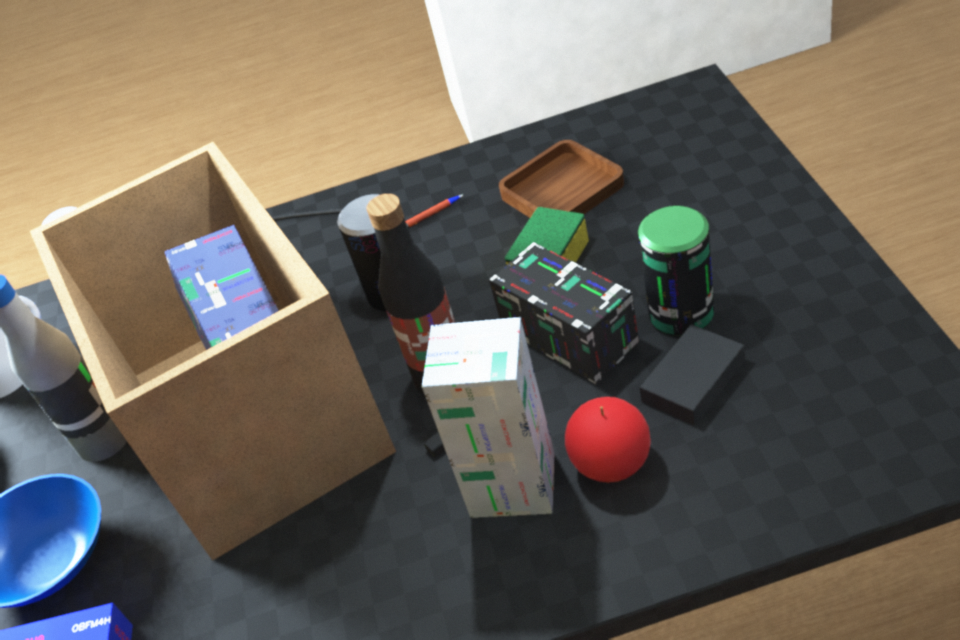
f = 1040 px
As seen in the photo, which lies farther from the camera: point [559, 66] or the box at [490, 417]?
(A) the box at [490, 417]
(B) point [559, 66]

B

distance from the pen at [431, 211] to the box at [490, 417]?
(A) 47.8 cm
(B) 67.7 cm

A

distance camera the pen at [431, 211]
(A) 61.2 cm
(B) 264.2 cm
(C) 29.5 cm
(D) 127.2 cm

D

From where this photo was taken, how far away is the tray at [562, 180]?
(A) 89.8 cm
(B) 126.9 cm

B

between point [692, 94] and point [279, 285] which is further from camera
(A) point [279, 285]
(B) point [692, 94]

B

Need depth of point [414, 28] from the camera.
(A) 1080.7 cm
(B) 2059.7 cm
(C) 297.5 cm
(D) 567.0 cm

C

